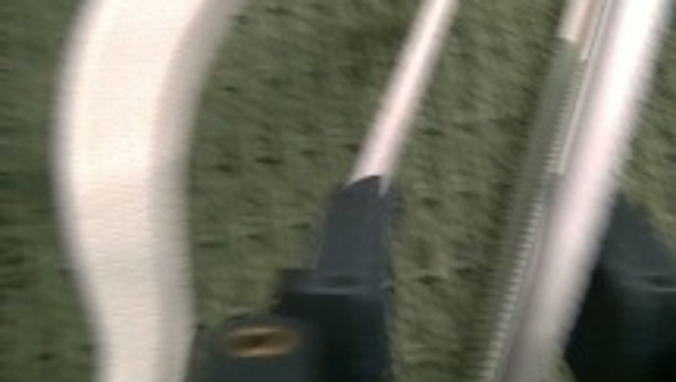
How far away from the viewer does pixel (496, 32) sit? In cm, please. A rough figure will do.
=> roughly 23 centimetres
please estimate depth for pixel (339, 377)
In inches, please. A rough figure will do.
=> roughly 3 inches
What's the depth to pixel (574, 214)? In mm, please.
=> roughly 81 millimetres
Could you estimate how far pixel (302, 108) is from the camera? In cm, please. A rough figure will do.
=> roughly 22 centimetres
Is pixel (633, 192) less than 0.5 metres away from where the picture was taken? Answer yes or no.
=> yes
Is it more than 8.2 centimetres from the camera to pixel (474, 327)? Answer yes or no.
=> yes
